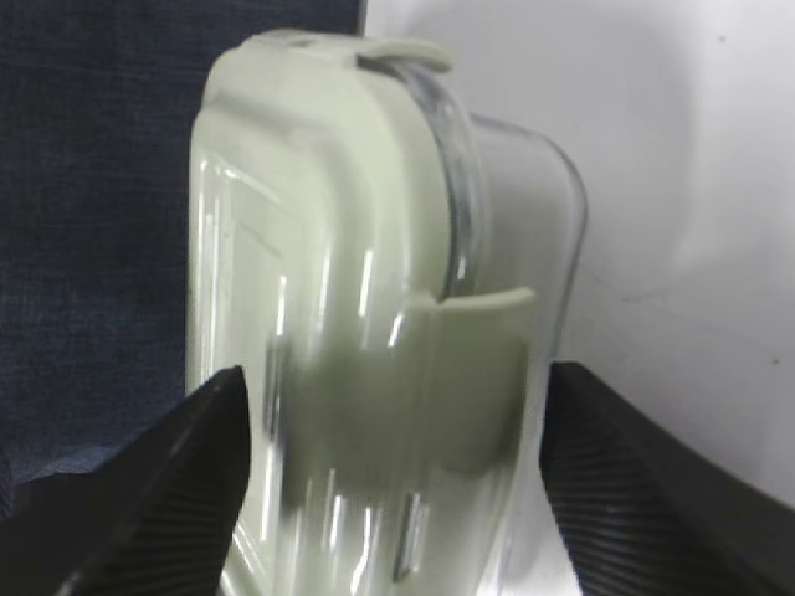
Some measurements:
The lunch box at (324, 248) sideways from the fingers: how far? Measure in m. Left: 0.011 m.
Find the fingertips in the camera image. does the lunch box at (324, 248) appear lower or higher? Higher.
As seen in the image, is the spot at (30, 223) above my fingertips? Yes.
